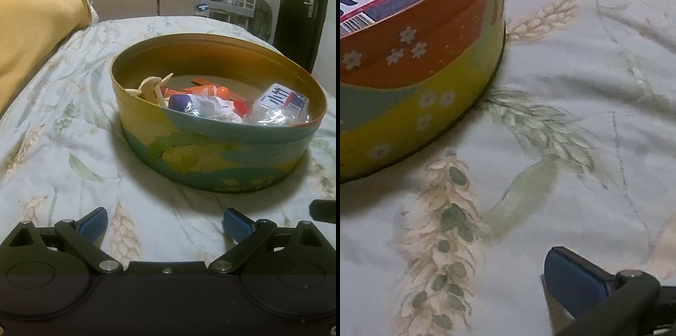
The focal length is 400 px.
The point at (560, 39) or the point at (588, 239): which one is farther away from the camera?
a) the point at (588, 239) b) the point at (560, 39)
b) the point at (560, 39)
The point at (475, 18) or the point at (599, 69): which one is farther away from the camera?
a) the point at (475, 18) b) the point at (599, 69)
b) the point at (599, 69)
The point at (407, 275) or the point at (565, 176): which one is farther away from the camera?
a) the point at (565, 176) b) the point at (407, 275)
a) the point at (565, 176)
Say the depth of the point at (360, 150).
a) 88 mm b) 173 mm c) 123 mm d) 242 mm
b) 173 mm
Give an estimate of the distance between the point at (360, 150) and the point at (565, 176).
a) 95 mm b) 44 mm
a) 95 mm
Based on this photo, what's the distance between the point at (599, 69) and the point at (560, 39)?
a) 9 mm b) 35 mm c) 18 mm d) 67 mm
b) 35 mm
